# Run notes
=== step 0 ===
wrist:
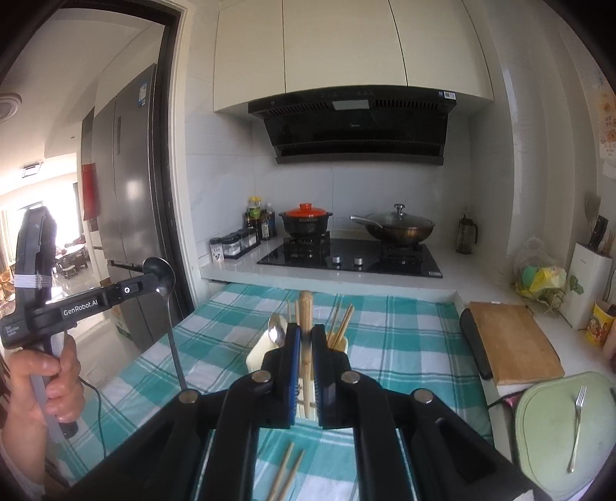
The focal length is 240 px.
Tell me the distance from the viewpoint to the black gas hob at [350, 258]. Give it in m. ~0.987 m
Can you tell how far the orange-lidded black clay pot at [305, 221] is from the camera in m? ~1.007 m
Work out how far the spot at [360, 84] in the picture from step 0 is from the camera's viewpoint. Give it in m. ~0.690 m
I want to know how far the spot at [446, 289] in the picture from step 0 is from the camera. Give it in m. ~0.680 m
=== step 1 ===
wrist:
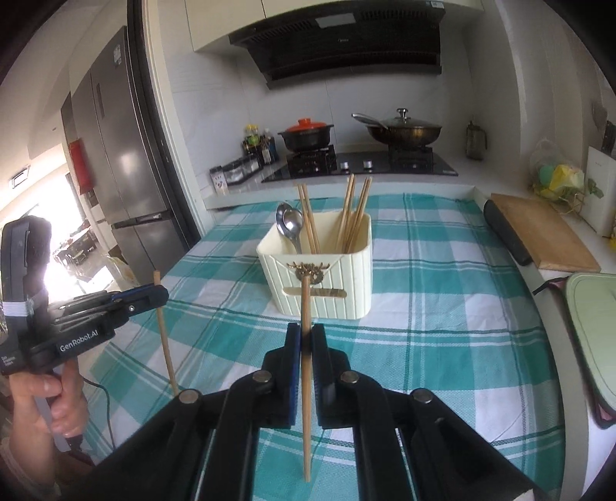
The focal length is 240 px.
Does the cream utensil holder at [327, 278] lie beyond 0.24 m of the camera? yep
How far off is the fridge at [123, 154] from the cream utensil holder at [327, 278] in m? ~1.192 m
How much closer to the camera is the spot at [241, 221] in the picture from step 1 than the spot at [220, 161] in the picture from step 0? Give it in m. 0.283 m
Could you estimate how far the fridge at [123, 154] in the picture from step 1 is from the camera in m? ~0.815 m
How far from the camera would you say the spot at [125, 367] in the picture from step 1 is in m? ~0.336 m
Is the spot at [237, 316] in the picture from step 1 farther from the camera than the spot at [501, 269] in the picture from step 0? nope
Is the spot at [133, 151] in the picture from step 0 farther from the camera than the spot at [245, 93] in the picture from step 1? nope
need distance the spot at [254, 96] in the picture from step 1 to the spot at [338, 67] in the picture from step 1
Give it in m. ~0.523 m
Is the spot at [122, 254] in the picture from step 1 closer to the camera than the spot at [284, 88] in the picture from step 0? nope
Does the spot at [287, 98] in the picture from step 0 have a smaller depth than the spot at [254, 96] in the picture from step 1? yep
